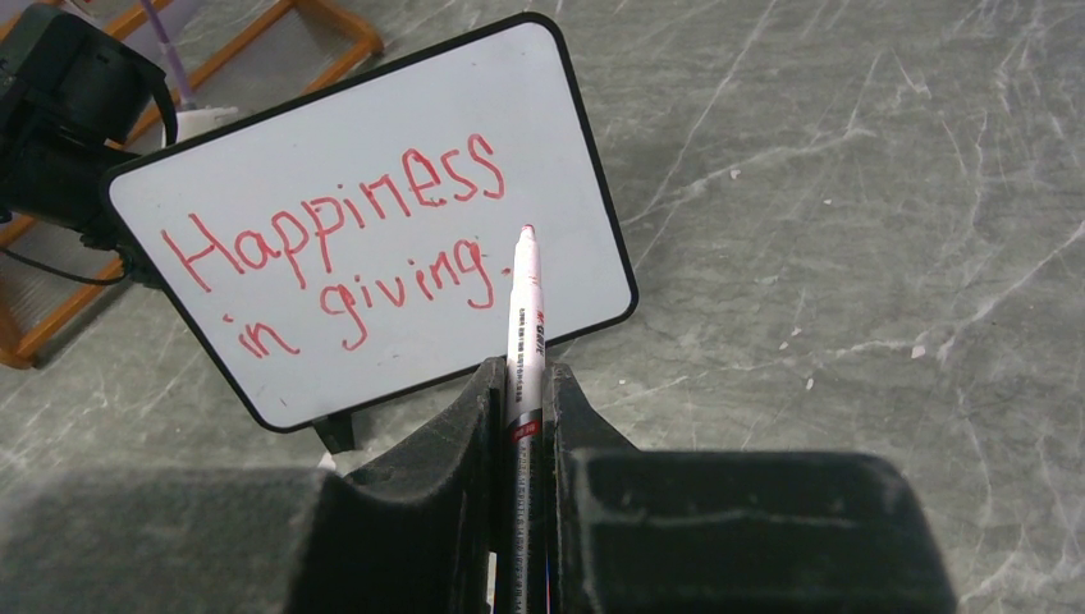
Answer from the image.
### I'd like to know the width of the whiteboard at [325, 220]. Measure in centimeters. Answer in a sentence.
The whiteboard at [325, 220] has a width of 20.6 centimeters.

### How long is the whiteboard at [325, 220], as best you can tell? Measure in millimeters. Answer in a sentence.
The physical length of the whiteboard at [325, 220] comes to roughly 296 millimeters.

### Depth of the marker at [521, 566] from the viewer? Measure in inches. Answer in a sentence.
From where the picture was taken, the marker at [521, 566] is about 4.1 inches away.

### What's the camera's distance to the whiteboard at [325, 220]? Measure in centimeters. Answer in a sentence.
Looking through the camera, the whiteboard at [325, 220] is about 35.3 centimeters away.

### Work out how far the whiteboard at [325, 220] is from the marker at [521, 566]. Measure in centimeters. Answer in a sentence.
Measured in 3D, the distance from the whiteboard at [325, 220] to the marker at [521, 566] is 30.3 centimeters.

